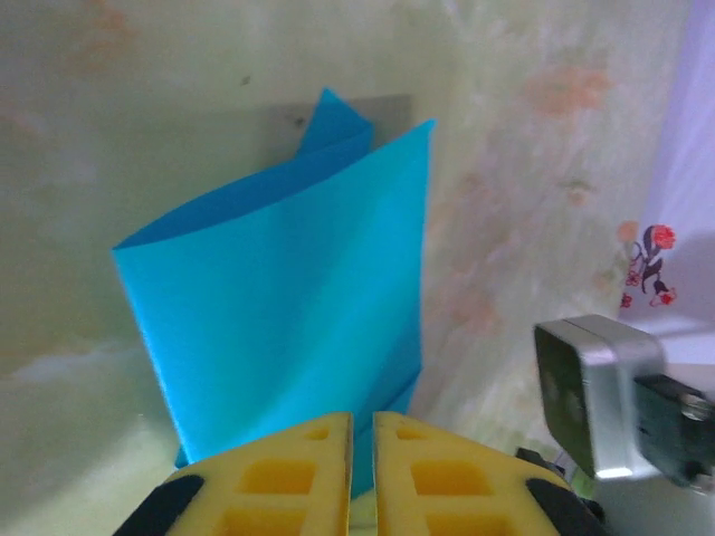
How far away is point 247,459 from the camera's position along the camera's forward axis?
2.77 inches

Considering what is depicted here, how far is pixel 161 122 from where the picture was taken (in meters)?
0.081

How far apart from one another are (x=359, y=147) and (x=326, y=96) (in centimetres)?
1.7

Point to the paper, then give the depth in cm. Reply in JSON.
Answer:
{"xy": [291, 325], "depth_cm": 11.2}

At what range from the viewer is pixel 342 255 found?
0.392ft

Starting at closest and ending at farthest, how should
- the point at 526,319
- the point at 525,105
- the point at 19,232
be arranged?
the point at 19,232
the point at 525,105
the point at 526,319

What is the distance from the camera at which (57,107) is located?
0.069m

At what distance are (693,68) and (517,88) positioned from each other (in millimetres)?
446

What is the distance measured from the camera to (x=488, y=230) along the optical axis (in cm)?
19.9

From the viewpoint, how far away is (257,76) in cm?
9.4

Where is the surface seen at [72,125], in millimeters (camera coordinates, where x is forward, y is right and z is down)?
(71, -47, -23)

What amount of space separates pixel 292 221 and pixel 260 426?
53 mm

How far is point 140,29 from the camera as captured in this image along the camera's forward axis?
0.246ft

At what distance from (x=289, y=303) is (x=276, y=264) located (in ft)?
0.039

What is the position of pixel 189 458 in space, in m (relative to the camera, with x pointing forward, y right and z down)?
(0.099, -0.038, 0.043)

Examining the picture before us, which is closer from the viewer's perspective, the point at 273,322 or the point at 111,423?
the point at 111,423

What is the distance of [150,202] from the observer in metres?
0.083

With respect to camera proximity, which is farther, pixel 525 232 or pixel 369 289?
pixel 525 232
